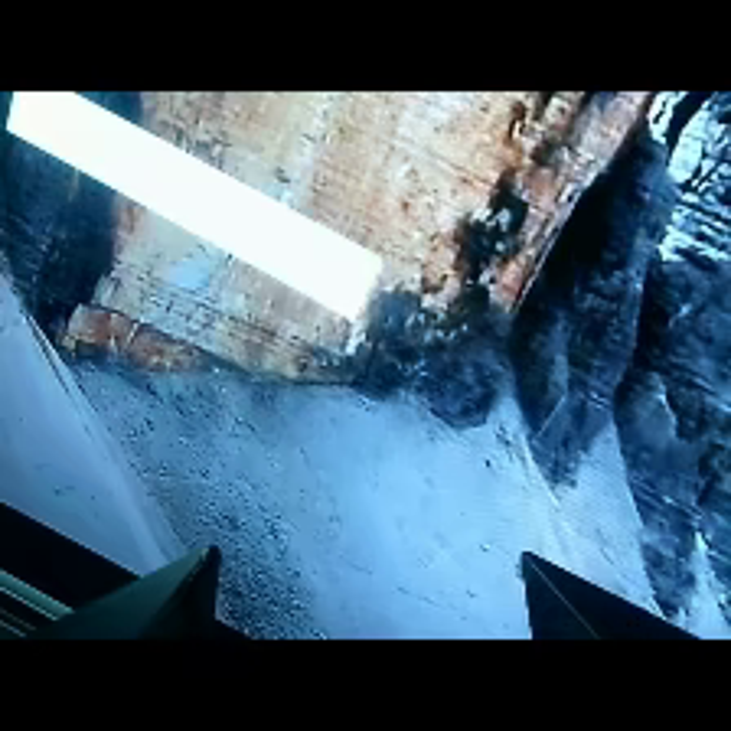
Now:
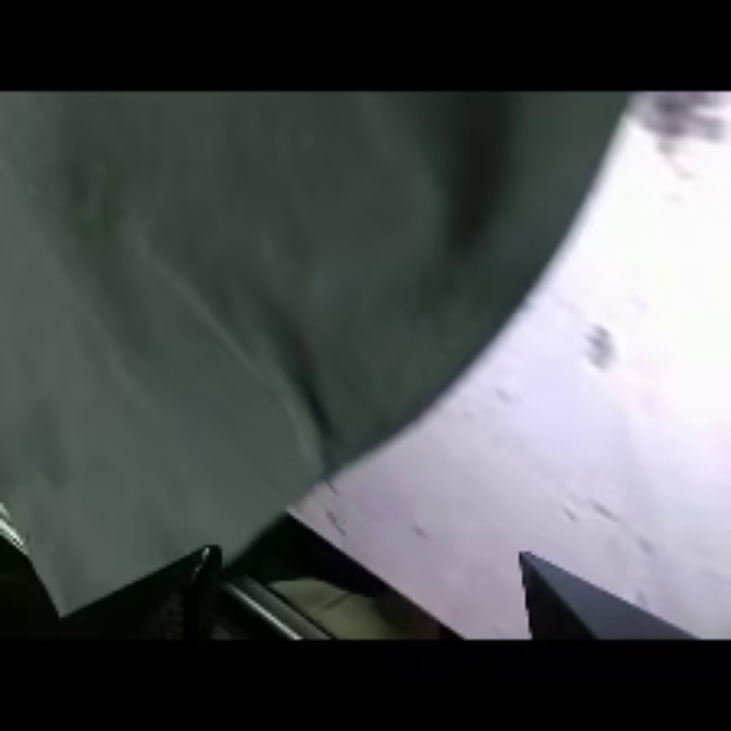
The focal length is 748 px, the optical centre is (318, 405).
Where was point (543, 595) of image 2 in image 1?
on the gripper
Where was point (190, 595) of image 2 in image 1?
on the gripper
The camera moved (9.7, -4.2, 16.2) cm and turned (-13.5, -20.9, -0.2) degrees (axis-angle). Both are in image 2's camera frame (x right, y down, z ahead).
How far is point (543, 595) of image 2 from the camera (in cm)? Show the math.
Same point in image 1: it moves with the camera, so can't triangulate
Depth ≈ 17.2 cm
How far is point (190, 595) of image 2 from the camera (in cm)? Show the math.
Same point in image 1: it moves with the camera, so can't triangulate
Depth ≈ 17.1 cm
